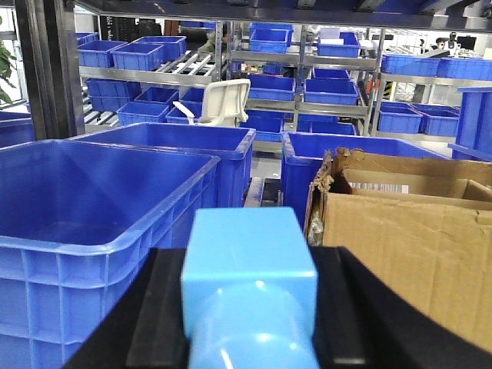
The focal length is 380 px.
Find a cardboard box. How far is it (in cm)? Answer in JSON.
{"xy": [426, 244], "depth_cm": 35.7}
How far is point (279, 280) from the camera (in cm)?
8.7
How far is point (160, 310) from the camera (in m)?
0.086
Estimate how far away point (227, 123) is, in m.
2.382
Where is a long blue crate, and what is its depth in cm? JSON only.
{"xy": [131, 199], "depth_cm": 68.7}
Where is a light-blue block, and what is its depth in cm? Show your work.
Pixel: (250, 276)
Edge pixels: (182, 290), (316, 287)
Size in pixels = sqrt((316 - 182)^2 + (290 - 287)^2) = 134 px
True size ≈ 3.0 cm
Depth = focal length * true size / size in pixels = 380 * 3.0 / 134 = 8.5 cm
